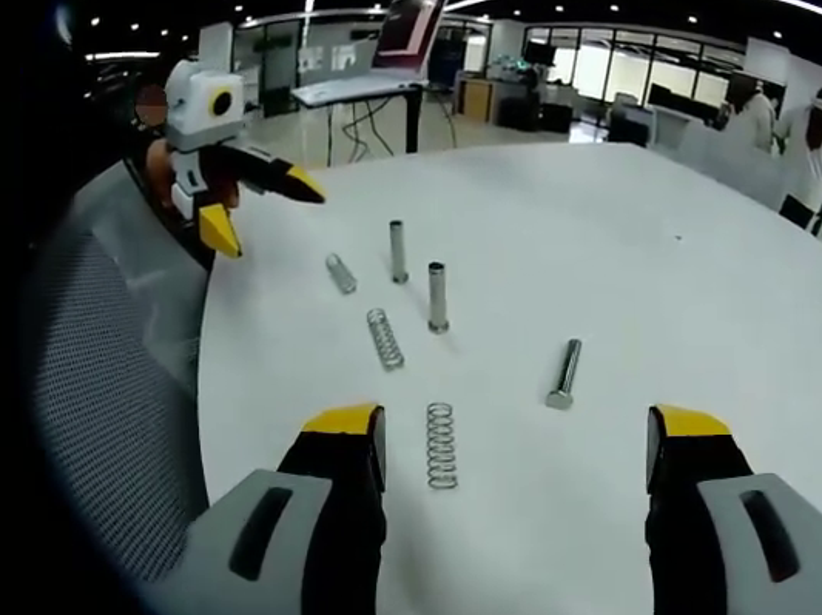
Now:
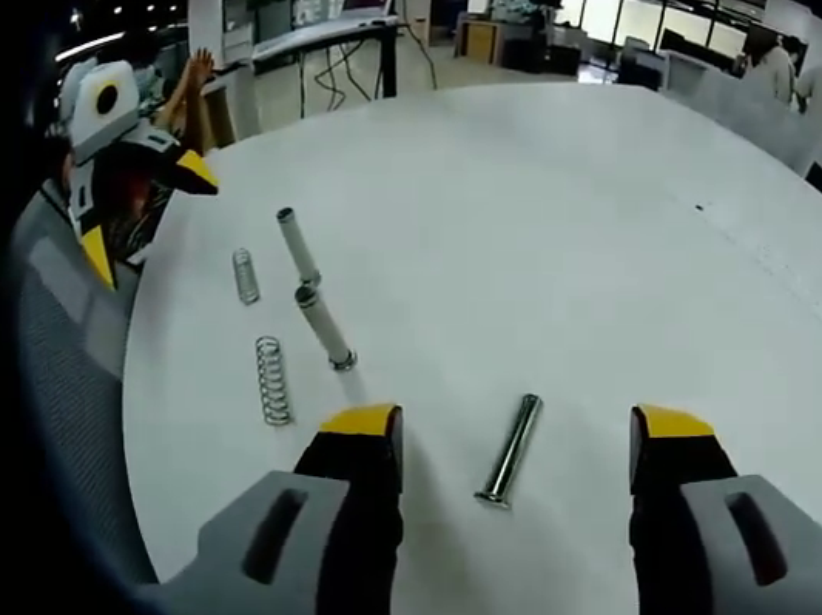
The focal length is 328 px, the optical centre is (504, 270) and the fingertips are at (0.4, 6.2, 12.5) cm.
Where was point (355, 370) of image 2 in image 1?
[448, 334]
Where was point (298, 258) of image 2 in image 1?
[397, 258]
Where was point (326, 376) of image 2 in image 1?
[426, 336]
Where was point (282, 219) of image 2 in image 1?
[396, 228]
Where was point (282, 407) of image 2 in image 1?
[396, 355]
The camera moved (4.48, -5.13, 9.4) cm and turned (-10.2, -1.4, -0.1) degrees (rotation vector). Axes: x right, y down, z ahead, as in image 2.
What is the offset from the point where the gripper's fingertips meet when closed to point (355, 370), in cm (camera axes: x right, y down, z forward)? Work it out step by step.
In image 1: (448, 334)
Lens distortion: too large to triangulate
Estimated depth ≈ 16.0 cm
Right of the camera ≈ -8.2 cm
Down from the camera ≈ 5.5 cm
Offset = (right, down, depth) − fingertips = (-8.2, 5.5, 16.0) − (0.4, 6.2, 12.5) = (-8.6, -0.7, 3.5) cm
Would closing now pinch that exact spot? no
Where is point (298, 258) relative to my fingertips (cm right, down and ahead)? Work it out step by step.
In image 1: (397, 258)
Lens distortion: too large to triangulate
Estimated depth ≈ 18.1 cm
Right of the camera ≈ -13.3 cm
Down from the camera ≈ -0.8 cm
Offset = (right, down, depth) − fingertips = (-13.3, -0.8, 18.1) − (0.4, 6.2, 12.5) = (-13.7, -7.0, 5.6) cm
Would closing now pinch that exact spot? no
